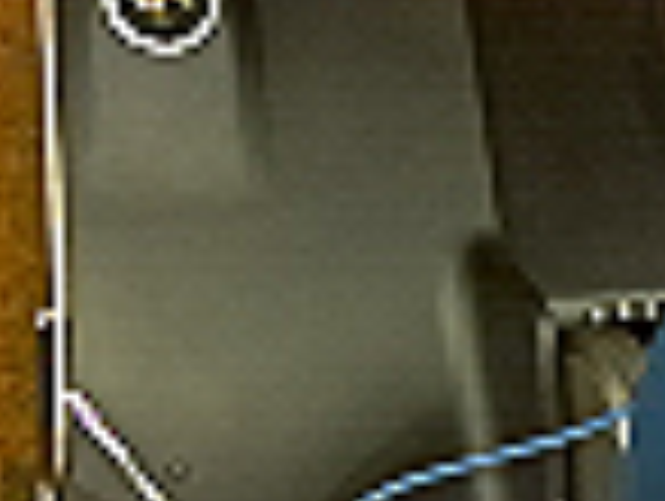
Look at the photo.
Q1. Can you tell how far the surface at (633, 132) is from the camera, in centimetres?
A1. About 53.6 cm.

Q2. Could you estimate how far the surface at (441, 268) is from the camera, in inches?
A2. About 17.2 in.

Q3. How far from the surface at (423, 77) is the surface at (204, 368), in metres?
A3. That's roughly 0.199 m.

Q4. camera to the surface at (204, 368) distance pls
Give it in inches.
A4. It's roughly 16.1 in from the lens.

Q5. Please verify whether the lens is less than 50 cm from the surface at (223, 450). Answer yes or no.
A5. yes

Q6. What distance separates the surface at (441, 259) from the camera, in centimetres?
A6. The camera is 43.9 cm from the surface at (441, 259).

